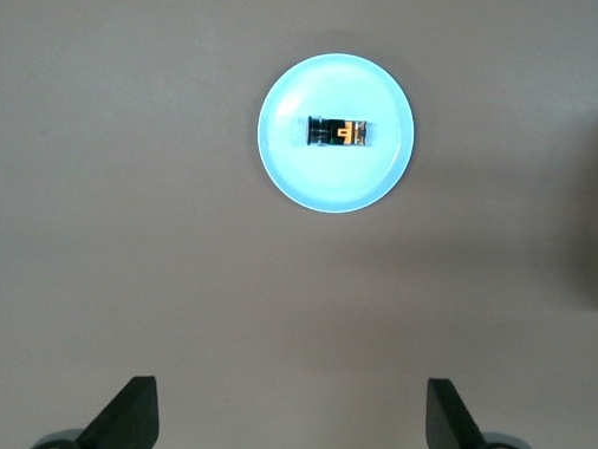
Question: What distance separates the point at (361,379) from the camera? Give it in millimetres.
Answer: About 626 mm

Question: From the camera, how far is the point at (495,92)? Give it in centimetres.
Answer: About 53.7 cm

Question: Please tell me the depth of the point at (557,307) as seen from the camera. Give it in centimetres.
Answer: About 58.6 cm

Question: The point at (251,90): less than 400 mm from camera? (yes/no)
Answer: No

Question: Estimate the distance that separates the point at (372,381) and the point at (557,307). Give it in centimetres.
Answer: About 26.5 cm

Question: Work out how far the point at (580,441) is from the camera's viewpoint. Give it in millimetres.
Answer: About 623 mm

